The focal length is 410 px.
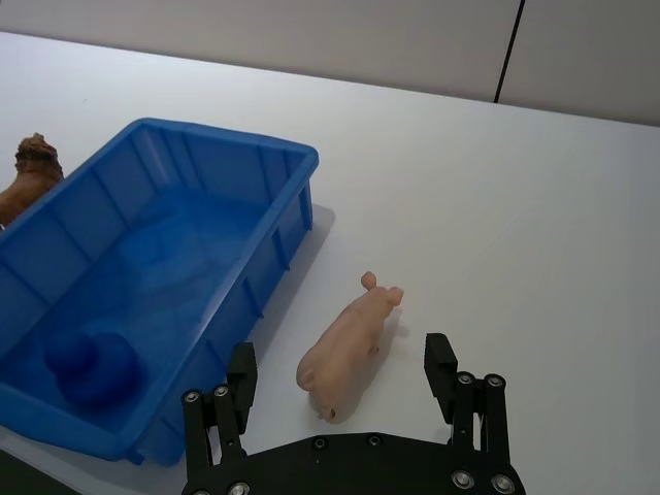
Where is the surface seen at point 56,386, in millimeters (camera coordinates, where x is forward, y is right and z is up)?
(274, -184, -94)

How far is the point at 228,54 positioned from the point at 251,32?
0.06 meters

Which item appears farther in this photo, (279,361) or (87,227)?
(87,227)

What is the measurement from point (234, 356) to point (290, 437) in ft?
0.37

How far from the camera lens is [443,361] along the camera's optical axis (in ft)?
0.52

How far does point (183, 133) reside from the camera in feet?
1.15

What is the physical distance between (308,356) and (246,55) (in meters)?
0.49

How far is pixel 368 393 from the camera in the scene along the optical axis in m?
0.27

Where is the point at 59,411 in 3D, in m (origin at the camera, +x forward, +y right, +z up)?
(0.195, -0.130, -0.080)

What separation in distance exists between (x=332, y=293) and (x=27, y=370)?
223mm

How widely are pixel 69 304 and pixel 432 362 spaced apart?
29.0 cm

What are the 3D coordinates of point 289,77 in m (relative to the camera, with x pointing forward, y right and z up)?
(0.548, -0.052, 0.230)

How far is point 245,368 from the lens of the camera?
0.523ft

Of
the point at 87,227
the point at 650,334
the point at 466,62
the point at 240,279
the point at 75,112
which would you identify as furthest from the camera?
the point at 75,112

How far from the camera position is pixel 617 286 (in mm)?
310

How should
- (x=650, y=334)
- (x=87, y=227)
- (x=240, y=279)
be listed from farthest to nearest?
(x=87, y=227) → (x=650, y=334) → (x=240, y=279)

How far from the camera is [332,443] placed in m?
0.11

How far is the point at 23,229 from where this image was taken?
11.13 inches

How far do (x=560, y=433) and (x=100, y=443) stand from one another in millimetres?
253

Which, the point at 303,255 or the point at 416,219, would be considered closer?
the point at 303,255

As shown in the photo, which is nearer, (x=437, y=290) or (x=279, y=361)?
(x=279, y=361)

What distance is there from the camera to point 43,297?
306 millimetres

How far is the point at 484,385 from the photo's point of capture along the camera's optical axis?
0.15 m
